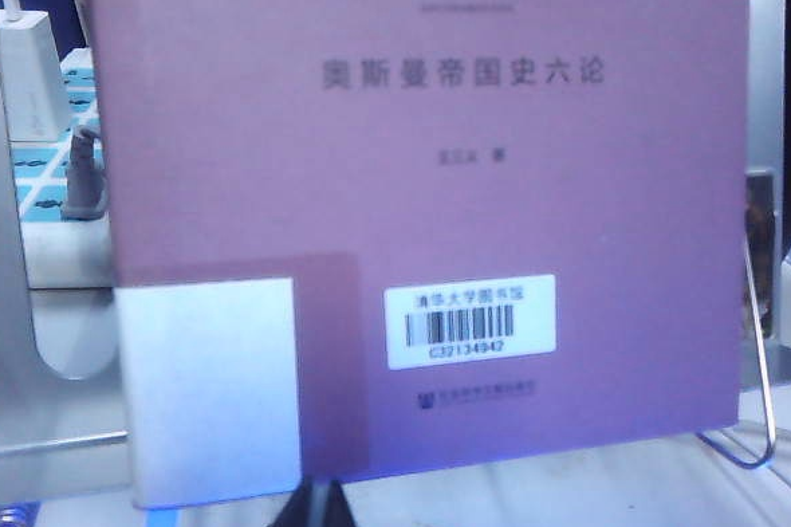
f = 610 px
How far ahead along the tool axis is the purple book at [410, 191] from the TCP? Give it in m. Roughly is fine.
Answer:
About 0.05 m.
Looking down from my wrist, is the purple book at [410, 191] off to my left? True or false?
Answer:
False.
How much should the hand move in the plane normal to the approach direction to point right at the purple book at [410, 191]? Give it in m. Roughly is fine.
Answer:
Right: 0.01 m; up: 0.03 m.
